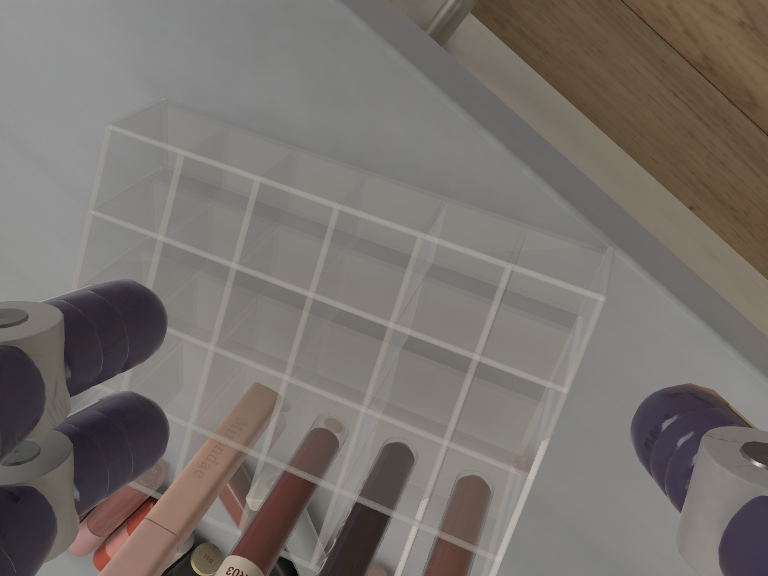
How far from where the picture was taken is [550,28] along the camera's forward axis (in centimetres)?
87.9

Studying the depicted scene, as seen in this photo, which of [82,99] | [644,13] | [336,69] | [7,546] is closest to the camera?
[7,546]

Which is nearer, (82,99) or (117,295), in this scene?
(117,295)

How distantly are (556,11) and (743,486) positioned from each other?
2.881ft

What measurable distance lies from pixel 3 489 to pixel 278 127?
139 millimetres

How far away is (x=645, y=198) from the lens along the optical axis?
0.959 ft

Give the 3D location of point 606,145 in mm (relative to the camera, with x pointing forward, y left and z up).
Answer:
(305, -100, 64)

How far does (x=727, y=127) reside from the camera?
2.840ft

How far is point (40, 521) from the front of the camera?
3.92 inches

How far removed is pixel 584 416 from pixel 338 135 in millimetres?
122

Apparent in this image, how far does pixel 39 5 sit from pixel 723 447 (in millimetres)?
231

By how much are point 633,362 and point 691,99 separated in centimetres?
77.3

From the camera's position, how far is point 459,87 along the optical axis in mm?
195

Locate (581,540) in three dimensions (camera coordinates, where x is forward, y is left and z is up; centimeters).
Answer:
(25.7, -7.5, -9.6)

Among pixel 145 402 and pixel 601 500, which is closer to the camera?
pixel 145 402

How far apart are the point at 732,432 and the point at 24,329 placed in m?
0.11

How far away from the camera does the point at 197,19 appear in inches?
7.91

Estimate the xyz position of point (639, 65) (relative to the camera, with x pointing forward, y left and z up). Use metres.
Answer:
(0.865, -0.327, 0.285)

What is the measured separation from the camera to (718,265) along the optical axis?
0.29m

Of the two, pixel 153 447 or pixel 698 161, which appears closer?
pixel 153 447

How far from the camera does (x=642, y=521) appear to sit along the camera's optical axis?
0.24m

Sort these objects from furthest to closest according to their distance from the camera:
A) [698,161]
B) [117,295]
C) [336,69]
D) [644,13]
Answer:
[698,161], [644,13], [336,69], [117,295]

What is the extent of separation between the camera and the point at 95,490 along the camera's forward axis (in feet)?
0.37
